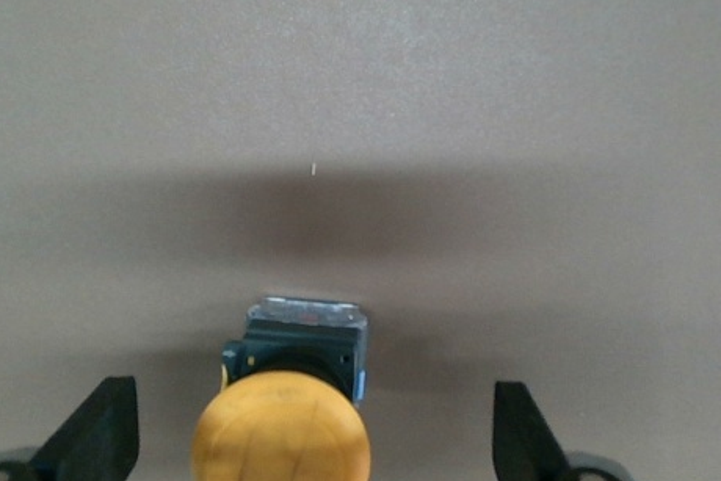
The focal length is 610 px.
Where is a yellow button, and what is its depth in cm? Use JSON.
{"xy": [282, 448], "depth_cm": 12.8}
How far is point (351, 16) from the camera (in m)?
0.20
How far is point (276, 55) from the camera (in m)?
0.20
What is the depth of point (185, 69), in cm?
19.8
